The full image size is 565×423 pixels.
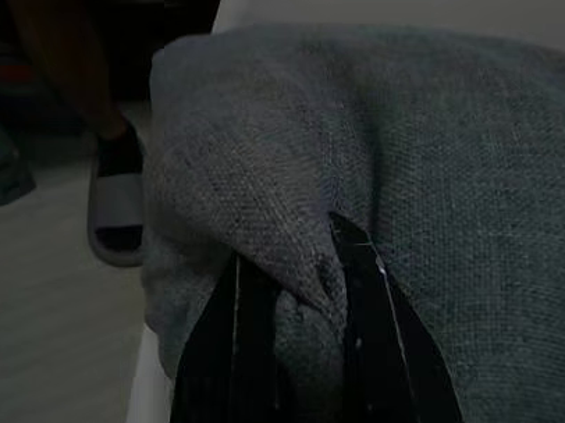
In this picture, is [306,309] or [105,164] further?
[105,164]

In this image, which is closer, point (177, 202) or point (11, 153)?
point (177, 202)

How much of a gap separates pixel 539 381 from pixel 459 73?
0.069 metres

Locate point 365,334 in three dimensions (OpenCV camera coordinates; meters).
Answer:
(0.011, 0.016, 0.074)

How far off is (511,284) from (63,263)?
93.9 centimetres

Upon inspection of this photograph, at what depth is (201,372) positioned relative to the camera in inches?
2.83

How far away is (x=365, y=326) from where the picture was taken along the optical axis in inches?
2.96

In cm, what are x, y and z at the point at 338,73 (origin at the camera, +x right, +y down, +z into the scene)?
(1.3, -3.2, 13.3)

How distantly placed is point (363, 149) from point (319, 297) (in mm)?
44

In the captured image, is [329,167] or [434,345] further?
[329,167]

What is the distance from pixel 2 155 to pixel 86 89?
0.744 ft

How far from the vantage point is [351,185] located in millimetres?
105

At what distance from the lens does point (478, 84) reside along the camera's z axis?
0.127 meters

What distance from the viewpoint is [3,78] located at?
3.349ft

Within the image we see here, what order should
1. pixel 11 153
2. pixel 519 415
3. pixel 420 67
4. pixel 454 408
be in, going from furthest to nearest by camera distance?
pixel 11 153 → pixel 420 67 → pixel 519 415 → pixel 454 408

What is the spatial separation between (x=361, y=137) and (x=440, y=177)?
18 mm

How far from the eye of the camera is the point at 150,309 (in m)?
0.133

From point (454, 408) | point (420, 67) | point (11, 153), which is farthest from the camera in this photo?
point (11, 153)

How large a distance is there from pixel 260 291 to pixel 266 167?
0.020 metres

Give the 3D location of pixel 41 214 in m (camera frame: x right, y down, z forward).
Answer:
(-0.423, 0.006, 0.995)

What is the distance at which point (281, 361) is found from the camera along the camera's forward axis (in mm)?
76

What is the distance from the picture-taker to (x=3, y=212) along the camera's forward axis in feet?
3.265

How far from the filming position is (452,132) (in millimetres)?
117
